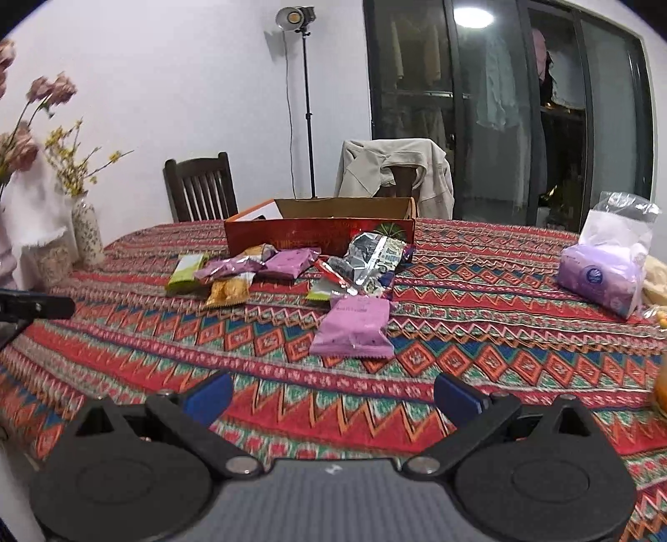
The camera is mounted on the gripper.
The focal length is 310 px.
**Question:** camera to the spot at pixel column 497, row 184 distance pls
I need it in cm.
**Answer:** 185.2 cm

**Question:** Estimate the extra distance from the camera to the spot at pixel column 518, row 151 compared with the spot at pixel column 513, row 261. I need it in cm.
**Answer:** 123.6 cm

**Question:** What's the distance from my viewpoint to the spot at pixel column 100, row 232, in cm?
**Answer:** 73.0 cm

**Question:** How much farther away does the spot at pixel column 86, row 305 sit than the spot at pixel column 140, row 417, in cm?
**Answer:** 32.9 cm

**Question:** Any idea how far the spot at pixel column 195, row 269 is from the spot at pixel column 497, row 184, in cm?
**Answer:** 210.7 cm

